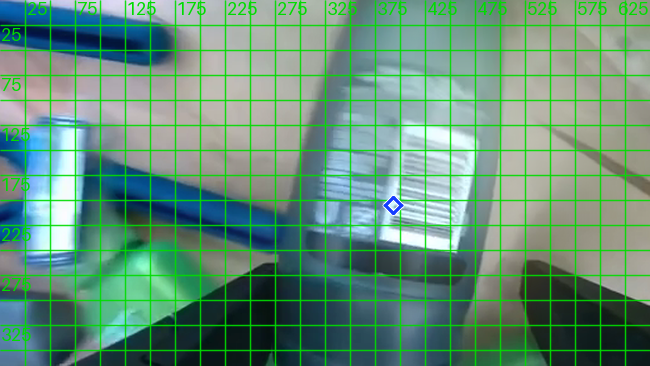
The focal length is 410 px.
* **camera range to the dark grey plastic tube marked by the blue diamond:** 7.4 cm
